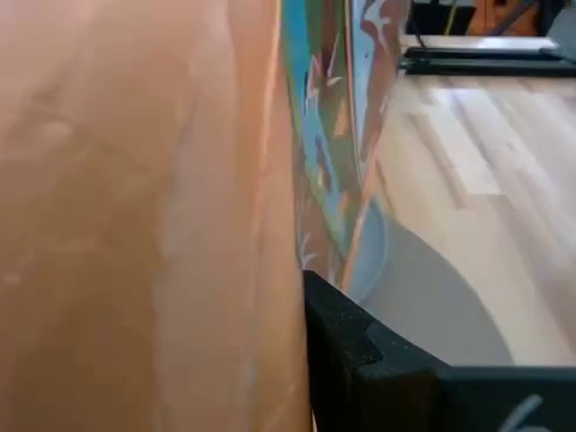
**Distance of the surface at (451, 34) from the lens in centimetres?**
142.7

**Which has the larger depth value, the surface at (510, 275) or the surface at (373, 333)?**
surface at (510, 275)

**What is the depth value of the surface at (442, 112) in centimetres?**
58.9

**Looking at this photo, what's the depth of the surface at (334, 328) in centimetres?**
7.2

**I want to know how far the surface at (486, 364) is from the camera. In centimetres, please.**
30.9

**i need the depth for the surface at (520, 19)
In centimetres, please.**
259.1

**I want to know how far the surface at (334, 328) is from the surface at (520, 19). In centimetres, please.**
318.6

